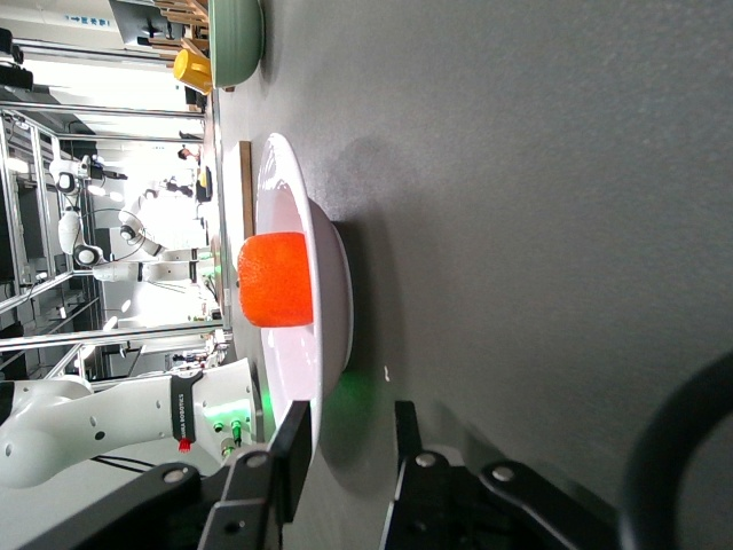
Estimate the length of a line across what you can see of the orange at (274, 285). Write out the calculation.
Real size ≈ 5.7 cm
Opposite edges: (272, 234), (277, 325)
Size in pixels = sqrt((277 - 272)^2 + (325 - 234)^2) = 91 px
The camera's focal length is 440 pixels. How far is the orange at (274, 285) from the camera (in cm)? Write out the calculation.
Distance from the camera = focal length * real size / size in pixels = 440 * 5.7 / 91 = 27.6 cm
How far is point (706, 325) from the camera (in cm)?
7.8
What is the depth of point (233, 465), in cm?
11.8
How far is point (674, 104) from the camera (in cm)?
8.1
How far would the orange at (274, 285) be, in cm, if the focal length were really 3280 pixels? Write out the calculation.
Distance from the camera = focal length * real size / size in pixels = 3280 * 5.7 / 91 = 205.5 cm
